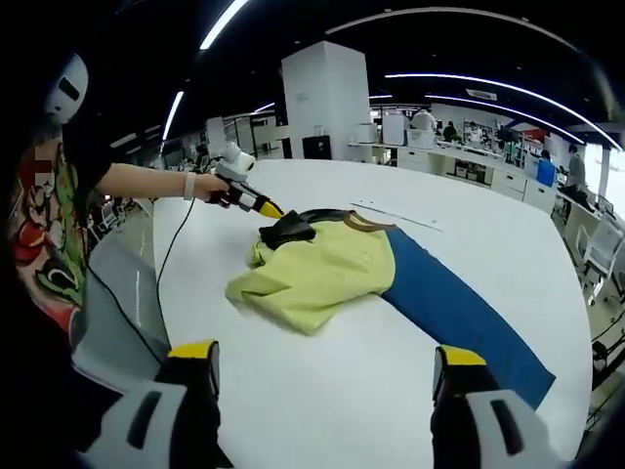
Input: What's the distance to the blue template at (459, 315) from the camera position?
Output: 242 millimeters
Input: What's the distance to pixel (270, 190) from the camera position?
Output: 855 millimeters
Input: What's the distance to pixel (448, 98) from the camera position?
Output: 3899 millimeters
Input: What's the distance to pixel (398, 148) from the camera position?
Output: 2107 millimeters
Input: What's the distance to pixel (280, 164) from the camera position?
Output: 1410 millimeters
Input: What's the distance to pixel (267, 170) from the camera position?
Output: 1295 millimeters
